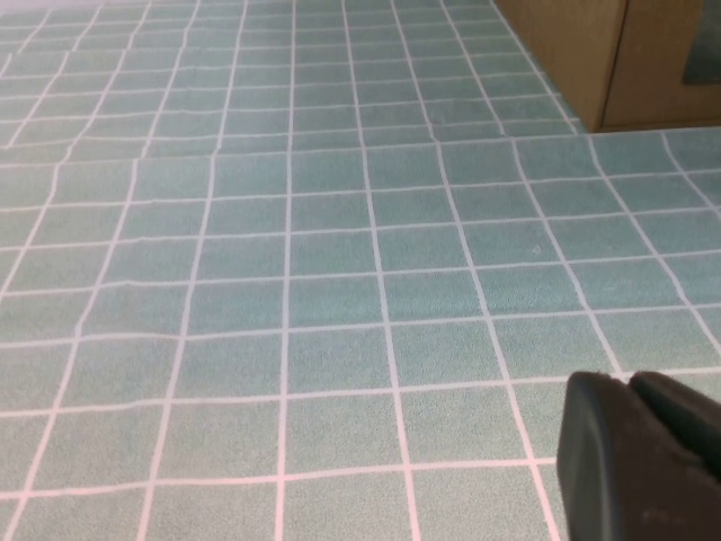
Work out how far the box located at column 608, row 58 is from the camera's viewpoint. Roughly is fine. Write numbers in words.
forty centimetres

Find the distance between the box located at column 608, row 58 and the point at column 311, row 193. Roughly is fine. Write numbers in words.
nineteen centimetres

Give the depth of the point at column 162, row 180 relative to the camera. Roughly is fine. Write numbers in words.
forty-one centimetres

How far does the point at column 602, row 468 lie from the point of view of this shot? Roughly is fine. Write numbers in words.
nine centimetres

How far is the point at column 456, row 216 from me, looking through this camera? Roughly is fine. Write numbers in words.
thirty-eight centimetres

